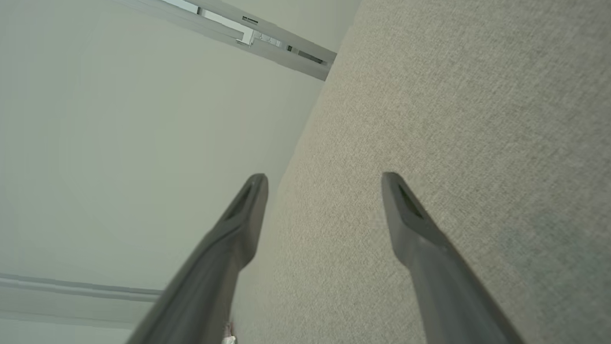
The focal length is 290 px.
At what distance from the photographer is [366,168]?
0.788ft

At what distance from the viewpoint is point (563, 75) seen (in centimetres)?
11.8

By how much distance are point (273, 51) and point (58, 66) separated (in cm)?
49.1

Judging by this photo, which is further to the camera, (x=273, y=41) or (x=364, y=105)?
(x=273, y=41)

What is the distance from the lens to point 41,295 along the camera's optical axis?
102.0 cm

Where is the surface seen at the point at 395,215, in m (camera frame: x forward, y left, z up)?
(0.089, -0.028, -0.014)

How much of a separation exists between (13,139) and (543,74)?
103.3cm

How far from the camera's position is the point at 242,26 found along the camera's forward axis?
0.656 m

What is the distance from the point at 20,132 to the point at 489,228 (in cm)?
99.2

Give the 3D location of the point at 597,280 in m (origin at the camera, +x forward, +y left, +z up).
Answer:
(0.098, -0.107, -0.040)

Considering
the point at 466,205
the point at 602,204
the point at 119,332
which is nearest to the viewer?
the point at 602,204

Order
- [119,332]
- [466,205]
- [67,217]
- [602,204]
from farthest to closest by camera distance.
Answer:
[119,332] > [67,217] > [466,205] > [602,204]

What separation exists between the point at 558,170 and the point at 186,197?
0.914 m

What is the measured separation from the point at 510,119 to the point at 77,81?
84.1 centimetres

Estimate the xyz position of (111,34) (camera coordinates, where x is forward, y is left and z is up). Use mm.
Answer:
(615, 429, 303)

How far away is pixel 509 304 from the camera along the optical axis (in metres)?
0.123

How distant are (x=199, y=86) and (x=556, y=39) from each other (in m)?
0.721

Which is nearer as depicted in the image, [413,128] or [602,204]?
[602,204]

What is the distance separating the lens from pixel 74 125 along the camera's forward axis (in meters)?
0.713

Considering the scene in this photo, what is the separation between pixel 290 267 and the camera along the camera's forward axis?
0.341m

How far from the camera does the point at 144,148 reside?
781 mm

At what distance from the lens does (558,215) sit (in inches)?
4.41

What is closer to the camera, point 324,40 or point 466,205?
point 466,205
